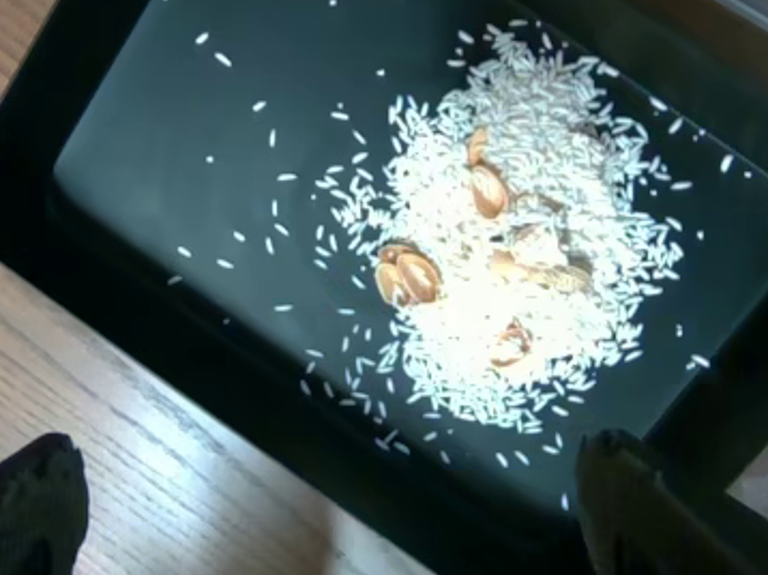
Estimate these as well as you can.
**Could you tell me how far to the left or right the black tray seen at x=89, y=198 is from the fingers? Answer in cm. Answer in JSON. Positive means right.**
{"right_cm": -9.5}

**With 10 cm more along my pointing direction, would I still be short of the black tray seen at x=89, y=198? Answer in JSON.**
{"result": true}

